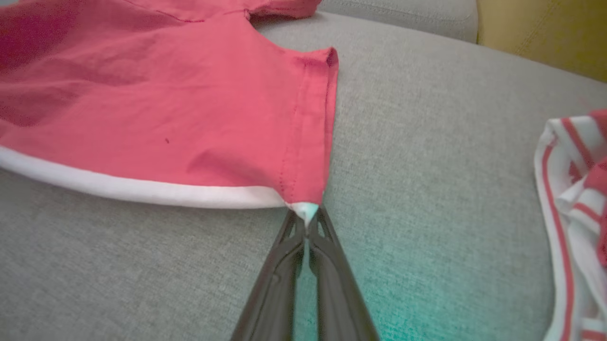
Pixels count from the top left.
The yellow cushion seen at (540, 33) has a depth from the camera of 11.5 inches.
Measured from the camera, the surface at (516, 212) is 4.6 inches away.
From the lens, the surface at (67, 308) is about 3.8 inches away.
